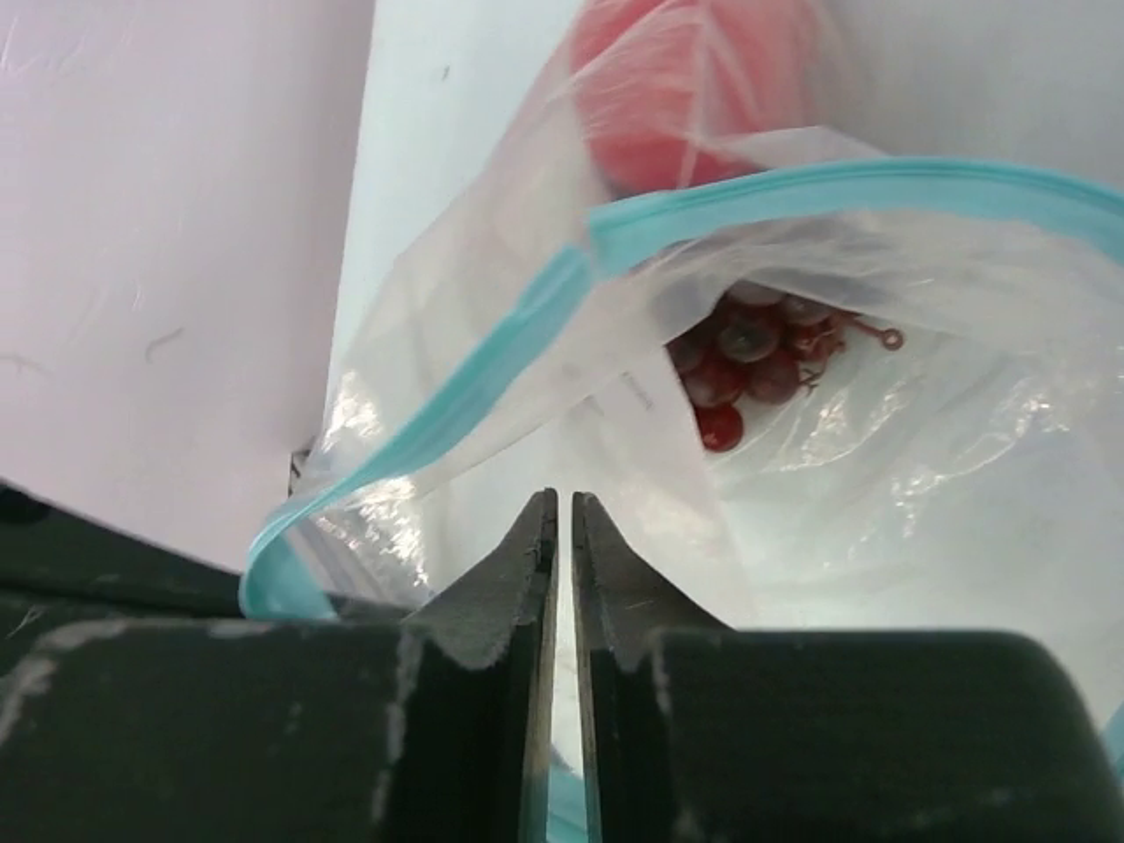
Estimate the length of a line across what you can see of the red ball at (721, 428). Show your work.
Physical size ~ 1.6 cm
Opposite edges: (699, 431), (743, 426)
Size in the image = sqrt((743 - 699)**2 + (431 - 426)**2) = 44 px
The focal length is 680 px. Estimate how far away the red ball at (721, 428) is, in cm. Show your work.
Depth = focal length * physical size / size in the image = 680 * 1.6 / 44 = 24.7 cm
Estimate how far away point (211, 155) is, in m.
0.474
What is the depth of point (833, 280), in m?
0.222
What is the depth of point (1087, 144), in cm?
18.6
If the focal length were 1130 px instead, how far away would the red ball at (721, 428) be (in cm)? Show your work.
Depth = focal length * physical size / size in the image = 1130 * 1.6 / 44 = 41.1 cm
